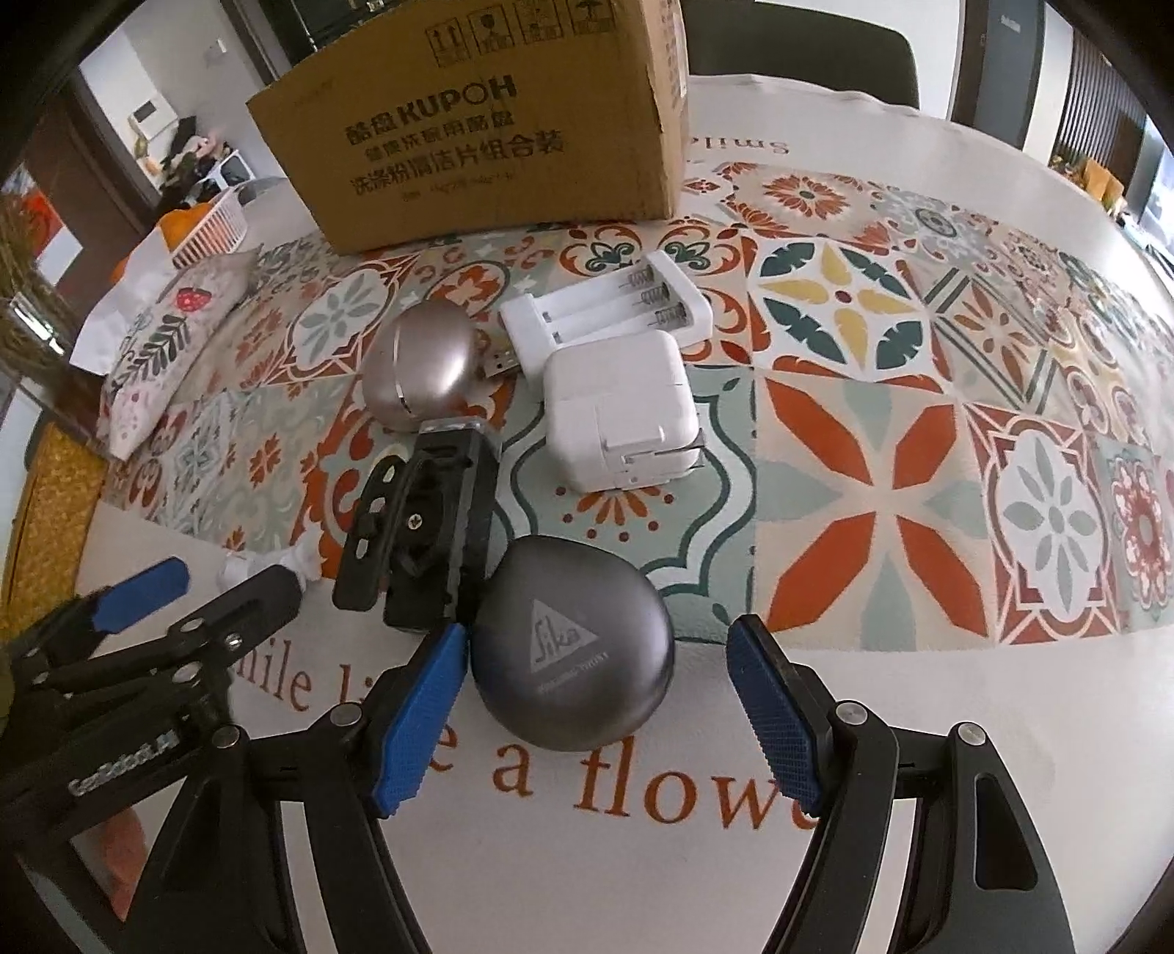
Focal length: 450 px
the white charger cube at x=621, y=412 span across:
4.2 centimeters
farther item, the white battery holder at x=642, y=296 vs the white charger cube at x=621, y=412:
the white battery holder
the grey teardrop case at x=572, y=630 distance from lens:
10.2 centimeters
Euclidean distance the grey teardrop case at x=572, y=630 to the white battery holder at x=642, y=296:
13.4 centimeters
